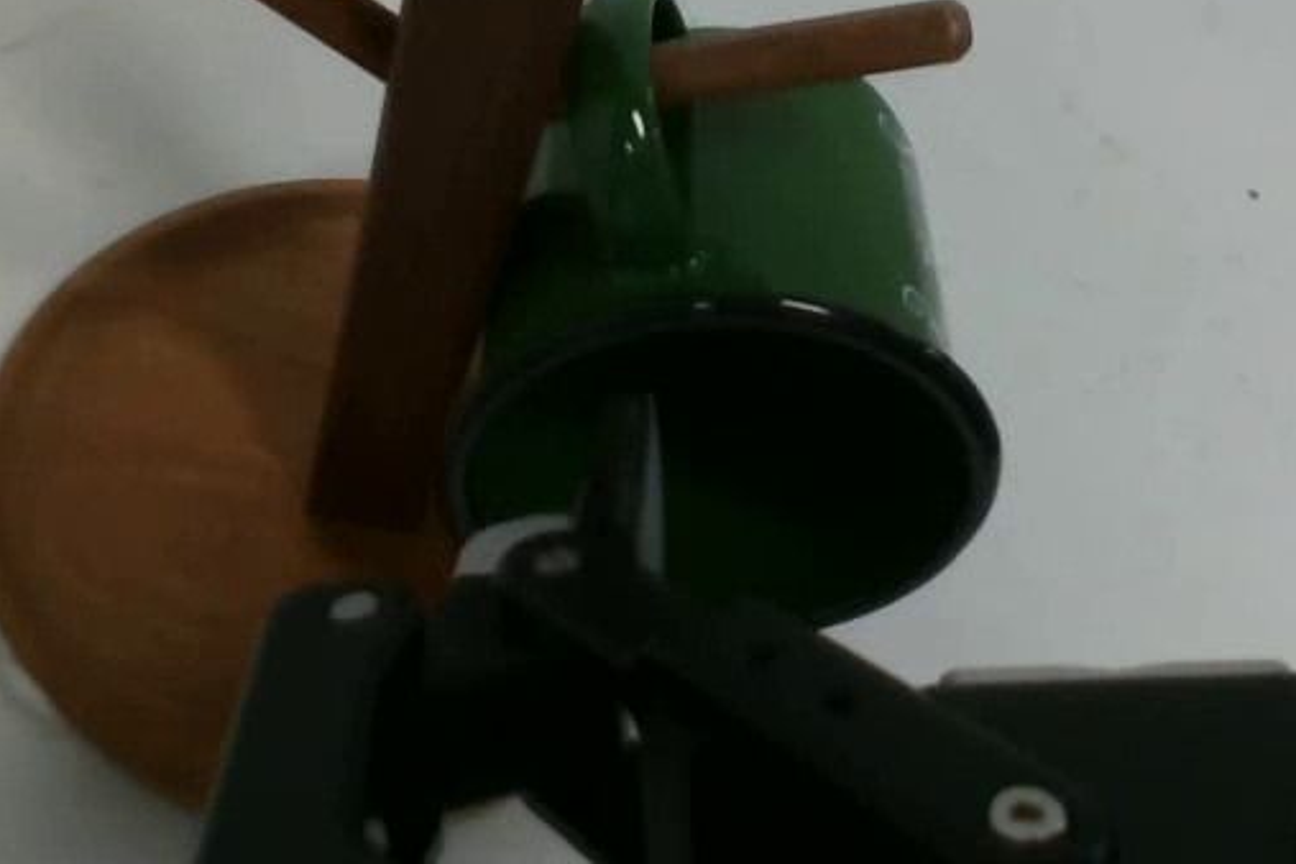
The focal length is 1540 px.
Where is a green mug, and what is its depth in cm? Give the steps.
Position in the image: (722, 262)
Endpoints: (512, 243), (967, 379)
Size in the image = √((967 − 512)² + (379 − 243)²) = 475 px
True size ≈ 7.5 cm
Distance from the camera = focal length × true size / size in the image = 1540 × 7.5 / 475 = 24.3 cm
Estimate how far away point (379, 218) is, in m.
0.237
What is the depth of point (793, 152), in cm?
25.1
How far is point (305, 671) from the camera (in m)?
0.121
